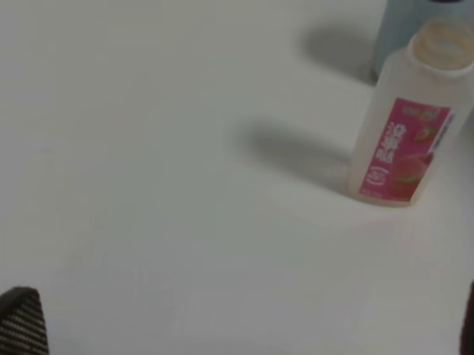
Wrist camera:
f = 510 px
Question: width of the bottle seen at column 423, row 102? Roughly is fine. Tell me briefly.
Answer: It's about 6 centimetres across.

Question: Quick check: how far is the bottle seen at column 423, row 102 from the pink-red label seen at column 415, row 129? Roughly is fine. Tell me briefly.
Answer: About 2 centimetres apart.

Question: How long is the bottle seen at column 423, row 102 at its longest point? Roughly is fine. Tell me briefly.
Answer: It's 14 centimetres long.

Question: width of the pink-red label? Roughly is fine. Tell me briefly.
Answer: Around 4 centimetres, I'd say.

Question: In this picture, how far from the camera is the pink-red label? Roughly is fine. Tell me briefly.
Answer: Estimated at 33 centimetres.

